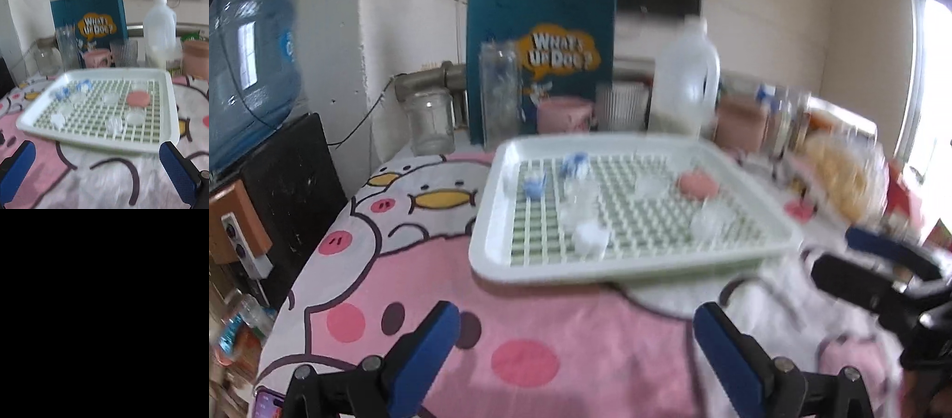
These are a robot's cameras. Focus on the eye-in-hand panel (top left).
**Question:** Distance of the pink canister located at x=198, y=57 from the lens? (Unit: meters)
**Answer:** Approximately 0.315 m.

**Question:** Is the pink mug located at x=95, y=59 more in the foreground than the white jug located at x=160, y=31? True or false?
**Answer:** false

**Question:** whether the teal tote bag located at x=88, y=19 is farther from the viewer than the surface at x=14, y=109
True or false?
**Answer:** true

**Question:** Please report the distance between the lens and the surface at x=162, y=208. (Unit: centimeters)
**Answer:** Maybe 14.4 cm.

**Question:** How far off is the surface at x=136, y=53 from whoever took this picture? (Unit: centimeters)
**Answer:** 42.4 cm from the camera.

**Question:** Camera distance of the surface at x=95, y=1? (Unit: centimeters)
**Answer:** Roughly 41.6 cm.

